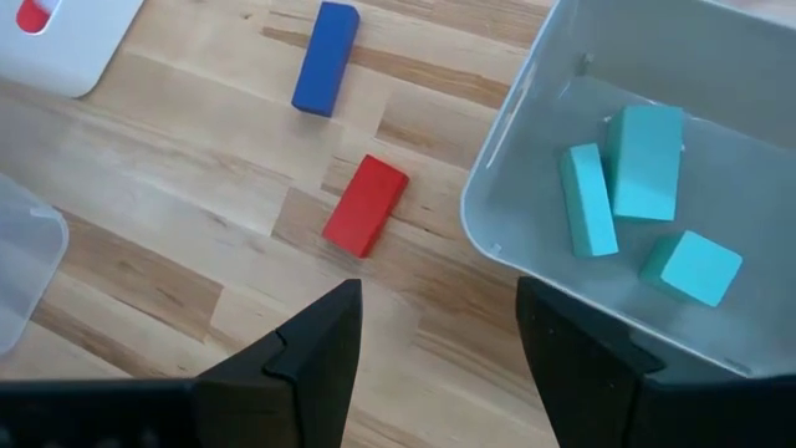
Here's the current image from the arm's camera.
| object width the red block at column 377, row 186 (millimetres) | 32 |
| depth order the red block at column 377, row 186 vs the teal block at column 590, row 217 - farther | red block |
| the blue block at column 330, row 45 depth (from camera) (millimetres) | 273 |
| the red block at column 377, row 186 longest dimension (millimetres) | 59 |
